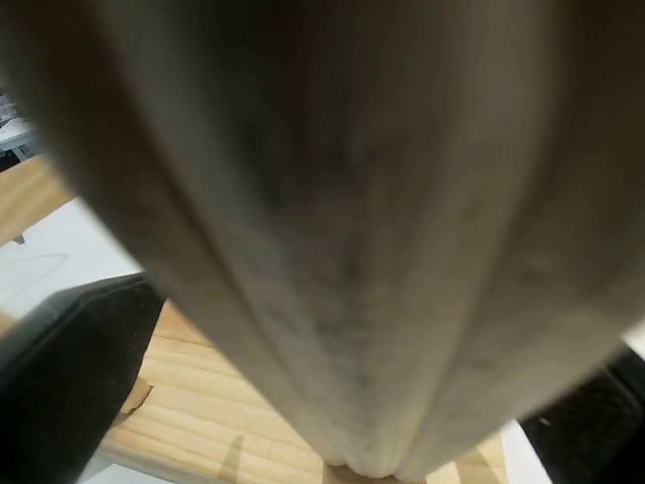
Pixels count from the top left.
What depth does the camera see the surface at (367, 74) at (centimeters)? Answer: 7 cm
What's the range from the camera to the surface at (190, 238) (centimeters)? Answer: 7 cm
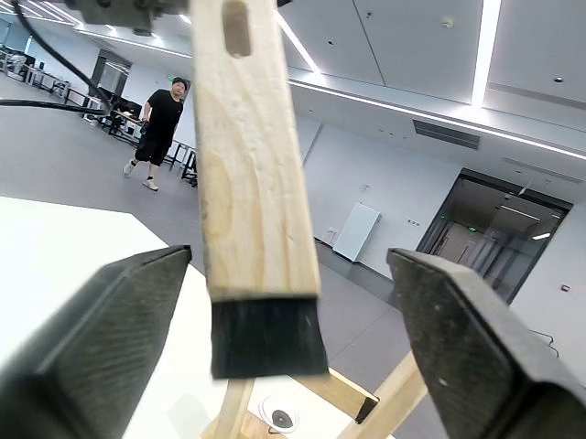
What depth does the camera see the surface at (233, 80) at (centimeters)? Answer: 10 cm
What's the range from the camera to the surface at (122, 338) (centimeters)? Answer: 6 cm
